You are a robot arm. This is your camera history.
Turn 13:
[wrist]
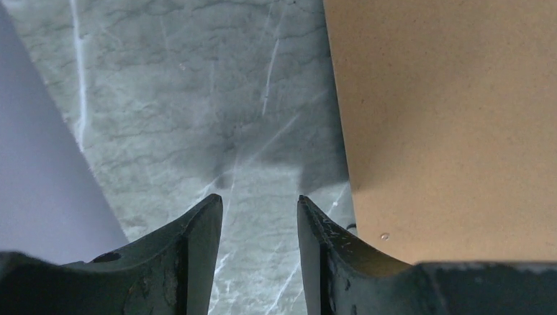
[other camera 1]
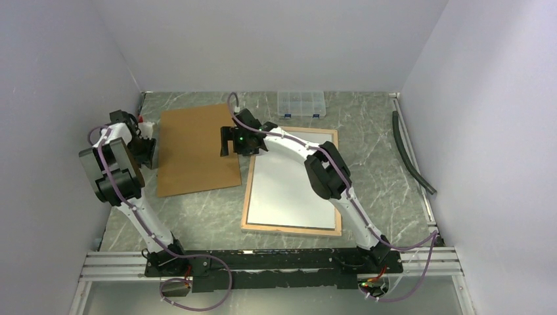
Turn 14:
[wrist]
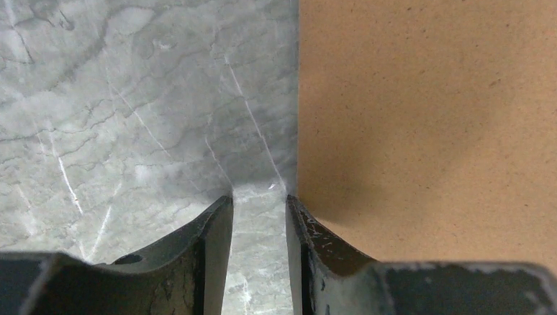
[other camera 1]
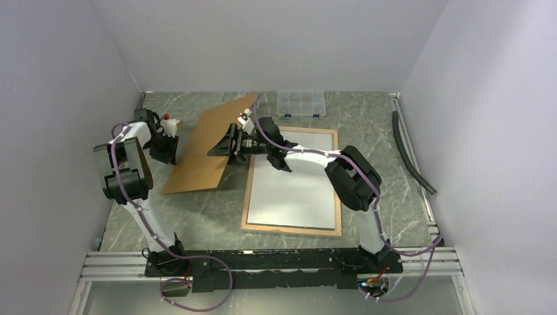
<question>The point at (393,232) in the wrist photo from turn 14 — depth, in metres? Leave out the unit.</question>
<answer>0.170</answer>
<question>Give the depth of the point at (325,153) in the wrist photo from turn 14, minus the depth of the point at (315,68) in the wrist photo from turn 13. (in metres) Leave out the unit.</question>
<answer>0.021</answer>
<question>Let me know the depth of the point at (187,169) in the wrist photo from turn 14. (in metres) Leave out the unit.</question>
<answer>0.140</answer>
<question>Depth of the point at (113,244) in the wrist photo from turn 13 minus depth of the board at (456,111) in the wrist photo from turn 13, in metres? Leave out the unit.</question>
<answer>0.059</answer>
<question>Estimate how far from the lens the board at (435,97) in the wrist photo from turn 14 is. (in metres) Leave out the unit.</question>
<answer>0.132</answer>
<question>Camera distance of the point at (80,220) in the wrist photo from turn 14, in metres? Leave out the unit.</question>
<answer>0.150</answer>
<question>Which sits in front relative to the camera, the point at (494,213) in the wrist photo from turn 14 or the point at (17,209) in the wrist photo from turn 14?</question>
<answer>point at (17,209) in the wrist photo from turn 14</answer>
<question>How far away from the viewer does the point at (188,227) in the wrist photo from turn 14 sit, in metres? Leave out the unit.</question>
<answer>0.099</answer>
